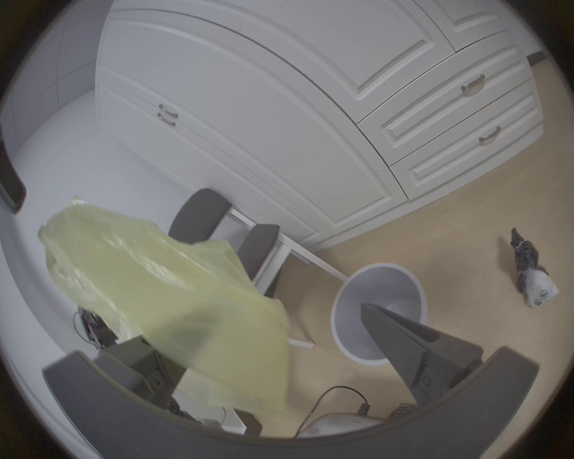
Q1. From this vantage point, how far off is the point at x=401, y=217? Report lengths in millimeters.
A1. Somewhere near 596 millimeters.

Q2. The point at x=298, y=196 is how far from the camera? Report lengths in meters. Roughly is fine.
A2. 0.66 meters.

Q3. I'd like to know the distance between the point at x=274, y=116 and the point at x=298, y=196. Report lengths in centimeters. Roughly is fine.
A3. It comes to 33 centimeters.

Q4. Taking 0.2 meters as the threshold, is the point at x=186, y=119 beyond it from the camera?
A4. yep

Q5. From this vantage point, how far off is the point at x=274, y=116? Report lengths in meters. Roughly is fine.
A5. Roughly 0.42 meters.

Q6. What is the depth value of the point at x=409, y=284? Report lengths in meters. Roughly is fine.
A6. 0.28 meters, roughly.

